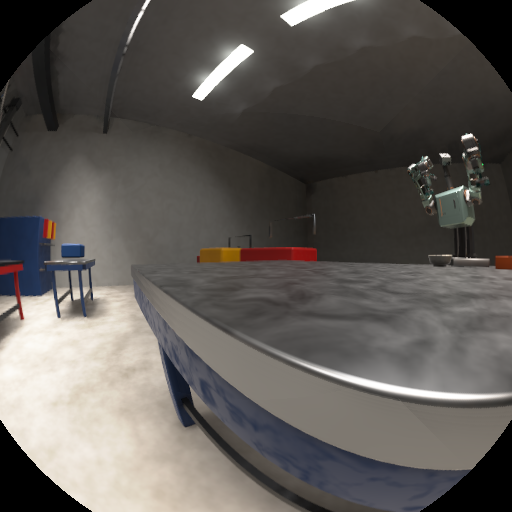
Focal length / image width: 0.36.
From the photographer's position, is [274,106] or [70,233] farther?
[274,106]

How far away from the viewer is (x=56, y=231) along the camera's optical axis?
106.74 inches

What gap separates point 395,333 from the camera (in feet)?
0.272

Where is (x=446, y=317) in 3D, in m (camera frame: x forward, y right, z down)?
(0.081, 0.149, 0.048)

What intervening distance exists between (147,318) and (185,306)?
1.057 ft

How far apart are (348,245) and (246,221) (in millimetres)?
5504

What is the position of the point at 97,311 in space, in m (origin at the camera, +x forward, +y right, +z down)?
(2.007, -2.476, 0.867)

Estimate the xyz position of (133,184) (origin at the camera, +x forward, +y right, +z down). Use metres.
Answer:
(4.259, -3.603, -2.103)

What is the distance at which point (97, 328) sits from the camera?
1.500 meters

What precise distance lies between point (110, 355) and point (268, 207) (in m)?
8.002

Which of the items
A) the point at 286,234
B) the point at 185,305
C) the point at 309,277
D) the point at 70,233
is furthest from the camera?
the point at 286,234

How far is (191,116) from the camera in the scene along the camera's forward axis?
14.312 ft

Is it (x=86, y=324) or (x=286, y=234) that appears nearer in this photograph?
(x=86, y=324)

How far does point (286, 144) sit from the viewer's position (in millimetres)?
6273

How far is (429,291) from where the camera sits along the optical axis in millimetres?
163

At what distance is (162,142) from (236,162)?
3.161 m

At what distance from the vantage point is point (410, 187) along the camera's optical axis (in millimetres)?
6094

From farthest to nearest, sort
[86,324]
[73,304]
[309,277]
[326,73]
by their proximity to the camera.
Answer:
[326,73] > [73,304] > [86,324] > [309,277]

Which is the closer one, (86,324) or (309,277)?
(309,277)

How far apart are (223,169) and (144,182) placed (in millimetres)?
3092

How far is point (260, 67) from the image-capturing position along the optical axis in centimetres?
262.9

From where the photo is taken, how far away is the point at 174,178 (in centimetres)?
516.3

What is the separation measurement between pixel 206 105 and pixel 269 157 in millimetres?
4048
